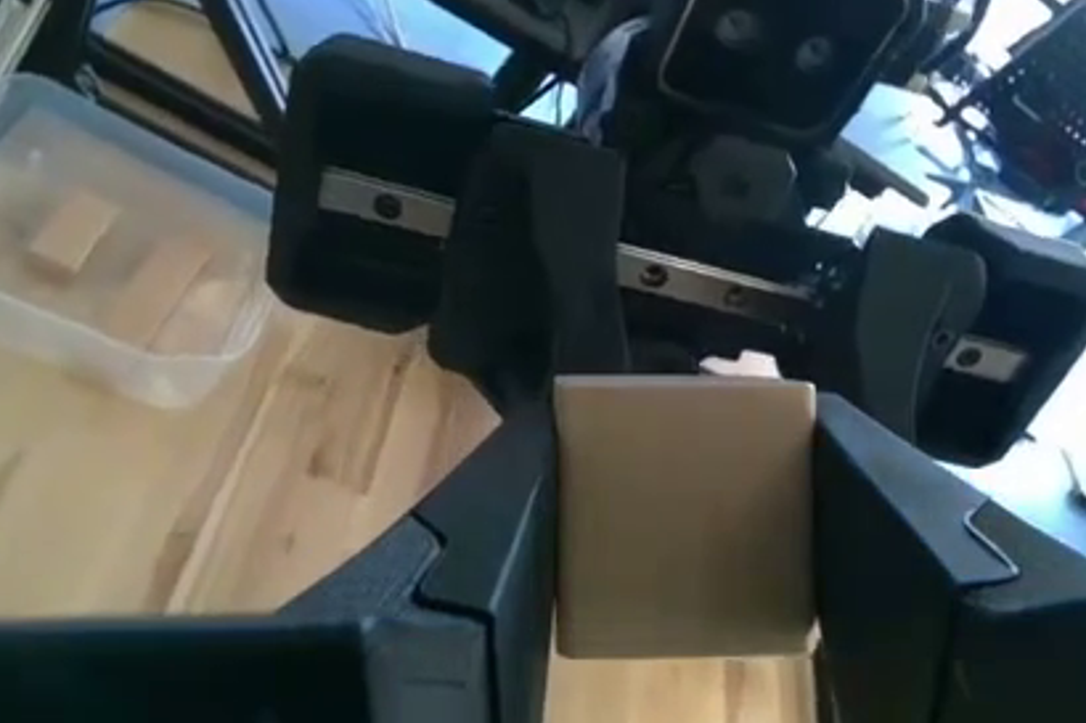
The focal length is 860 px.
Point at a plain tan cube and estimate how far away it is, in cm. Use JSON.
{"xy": [687, 488], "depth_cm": 9.7}
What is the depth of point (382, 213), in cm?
18.6
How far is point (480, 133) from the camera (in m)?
0.179
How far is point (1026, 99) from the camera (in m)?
2.203
